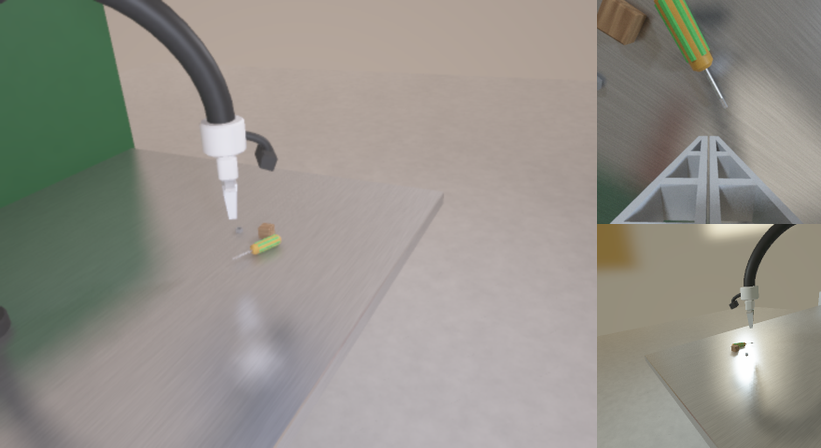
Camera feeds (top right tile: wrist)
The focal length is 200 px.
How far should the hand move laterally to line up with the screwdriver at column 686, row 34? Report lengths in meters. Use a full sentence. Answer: The side-to-side move that centers the gripper on the screwdriver at column 686, row 34 is 0.016 m left.
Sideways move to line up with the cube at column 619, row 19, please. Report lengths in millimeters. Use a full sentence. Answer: The side-to-side move that centers the gripper on the cube at column 619, row 19 is 58 mm left.
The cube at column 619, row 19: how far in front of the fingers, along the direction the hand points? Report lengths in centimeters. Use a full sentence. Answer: The fingertips would draw level with the cube at column 619, row 19 after a forward move of 5.4 cm.
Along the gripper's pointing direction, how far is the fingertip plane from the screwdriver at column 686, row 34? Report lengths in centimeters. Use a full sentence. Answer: Along the tool axis, the screwdriver at column 686, row 34 sits beyond the tool tip by 5.9 cm.
